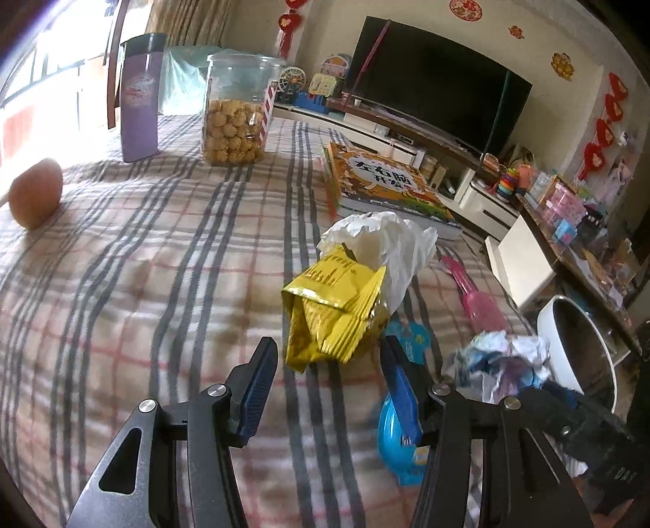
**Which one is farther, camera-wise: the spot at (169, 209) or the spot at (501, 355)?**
the spot at (169, 209)

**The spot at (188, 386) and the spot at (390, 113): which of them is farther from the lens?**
the spot at (390, 113)

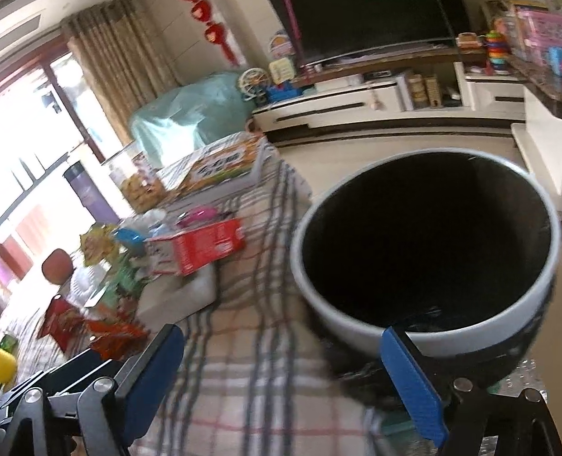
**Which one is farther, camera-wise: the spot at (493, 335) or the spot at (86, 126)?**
the spot at (86, 126)

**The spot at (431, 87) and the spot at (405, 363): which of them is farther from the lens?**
the spot at (431, 87)

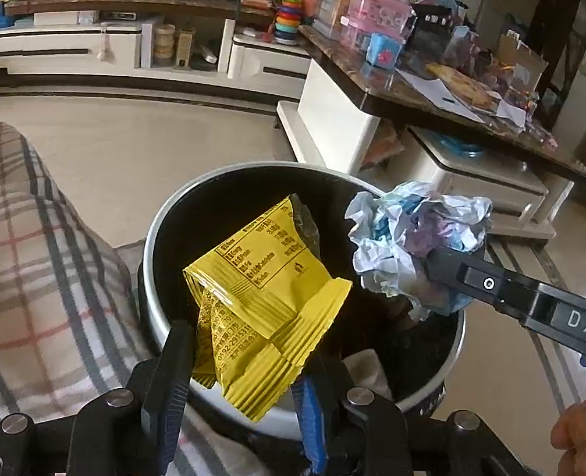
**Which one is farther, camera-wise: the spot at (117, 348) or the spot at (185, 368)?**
the spot at (117, 348)

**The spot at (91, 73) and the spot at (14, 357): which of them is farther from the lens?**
the spot at (91, 73)

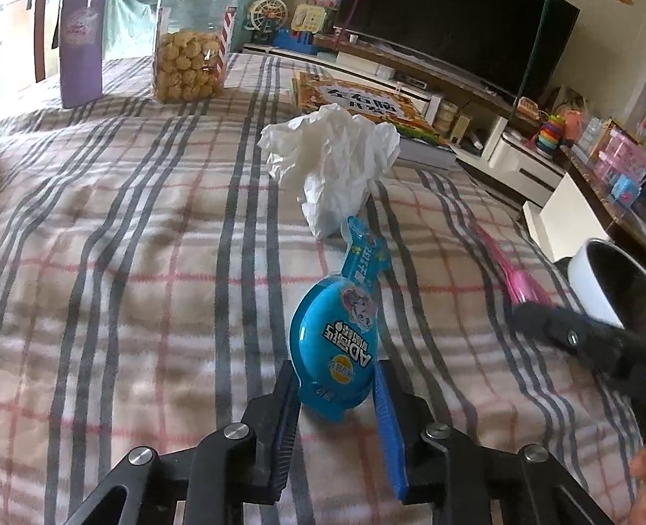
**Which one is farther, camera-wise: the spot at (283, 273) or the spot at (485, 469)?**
the spot at (283, 273)

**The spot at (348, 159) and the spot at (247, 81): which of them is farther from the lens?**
the spot at (247, 81)

